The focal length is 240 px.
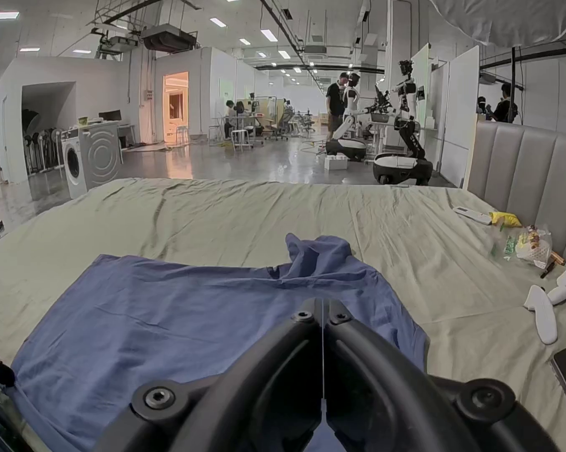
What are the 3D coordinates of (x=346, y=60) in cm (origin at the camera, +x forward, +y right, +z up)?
(600.5, 181.9, 521.5)

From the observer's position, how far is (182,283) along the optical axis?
1.417 ft

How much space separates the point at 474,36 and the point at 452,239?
1058 millimetres

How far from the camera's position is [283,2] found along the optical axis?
4994mm

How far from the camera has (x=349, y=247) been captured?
1.689 ft

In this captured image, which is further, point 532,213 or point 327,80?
point 327,80

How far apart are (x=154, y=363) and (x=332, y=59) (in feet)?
26.667

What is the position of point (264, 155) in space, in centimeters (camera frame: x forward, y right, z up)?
(458.6, -39.4, 138.6)

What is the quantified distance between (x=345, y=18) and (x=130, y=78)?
22.936 ft

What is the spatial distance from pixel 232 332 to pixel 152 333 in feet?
0.434

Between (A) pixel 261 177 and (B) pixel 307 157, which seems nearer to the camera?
(A) pixel 261 177

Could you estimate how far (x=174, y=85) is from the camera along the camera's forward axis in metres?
6.304

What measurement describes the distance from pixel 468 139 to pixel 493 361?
8.786ft

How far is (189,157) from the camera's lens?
15.521 ft

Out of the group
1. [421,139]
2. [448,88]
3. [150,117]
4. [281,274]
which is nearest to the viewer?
[281,274]

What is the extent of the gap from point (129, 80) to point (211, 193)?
780.6cm

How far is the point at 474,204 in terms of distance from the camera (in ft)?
2.379

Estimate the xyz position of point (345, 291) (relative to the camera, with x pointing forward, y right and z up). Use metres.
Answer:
(0.401, 0.108, -0.118)

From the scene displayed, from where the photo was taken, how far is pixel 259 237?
1.979ft

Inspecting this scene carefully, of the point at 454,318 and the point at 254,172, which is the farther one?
the point at 254,172

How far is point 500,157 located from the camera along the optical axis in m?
0.608

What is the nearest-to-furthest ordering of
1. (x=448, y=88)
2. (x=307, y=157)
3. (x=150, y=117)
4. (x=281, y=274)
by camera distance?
(x=281, y=274), (x=448, y=88), (x=307, y=157), (x=150, y=117)

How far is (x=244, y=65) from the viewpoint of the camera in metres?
6.392
